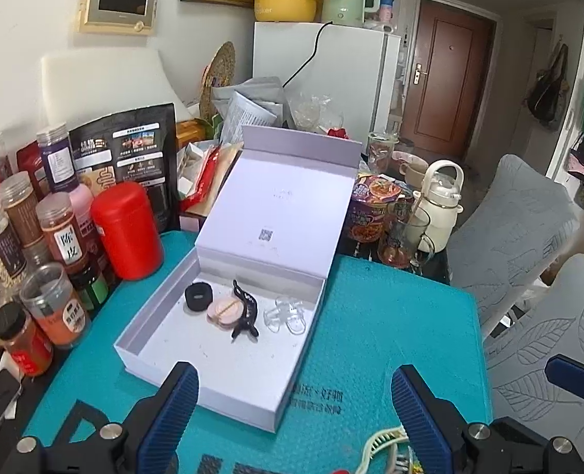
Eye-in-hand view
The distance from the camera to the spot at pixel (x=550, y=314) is forty centimetres.
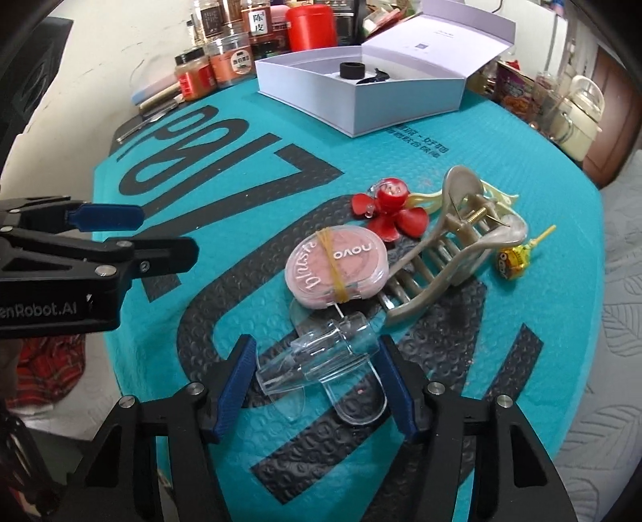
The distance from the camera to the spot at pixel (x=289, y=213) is seventeen centimetres.
